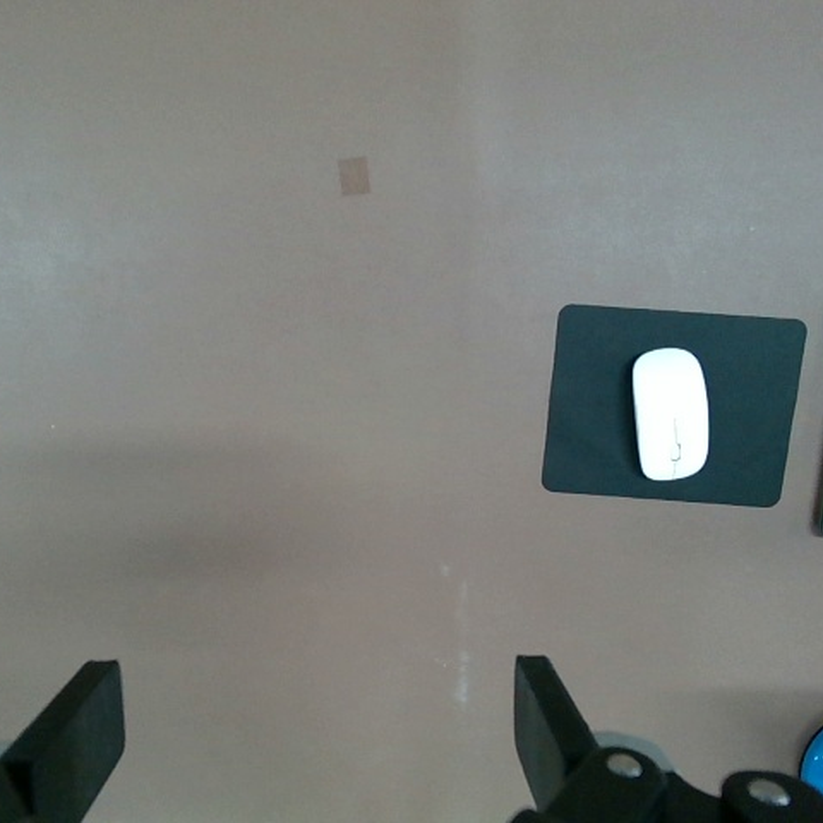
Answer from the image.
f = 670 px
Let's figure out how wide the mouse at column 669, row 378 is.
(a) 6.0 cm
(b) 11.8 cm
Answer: (a) 6.0 cm
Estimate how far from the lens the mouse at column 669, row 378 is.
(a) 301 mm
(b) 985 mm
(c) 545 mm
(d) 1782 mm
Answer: (c) 545 mm
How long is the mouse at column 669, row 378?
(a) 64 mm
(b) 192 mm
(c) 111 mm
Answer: (c) 111 mm
